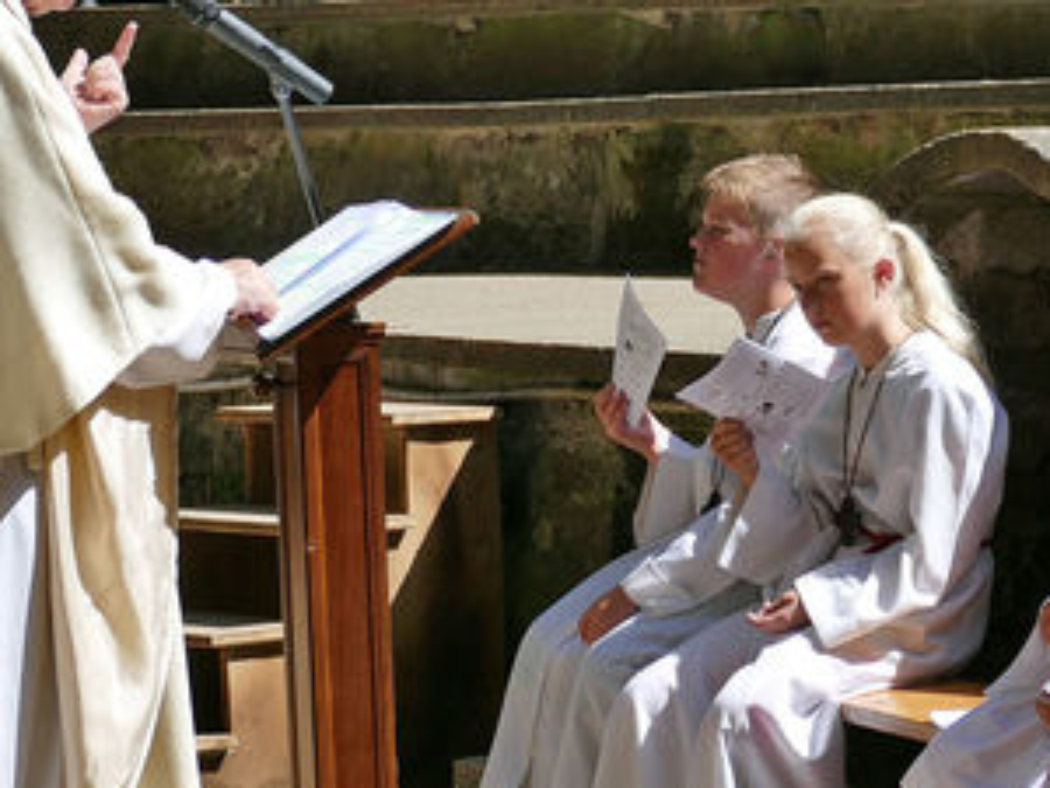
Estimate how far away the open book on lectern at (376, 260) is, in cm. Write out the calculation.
Endpoints: (259, 351), (473, 212)
Real size ≈ 39.8 cm
Size in pixels = sqrt((473 - 259)^2 + (351 - 212)^2) = 255 px
Focal length ≈ 3160 px
Depth = focal length * real size / size in pixels = 3160 * 39.8 / 255 = 493.2 cm
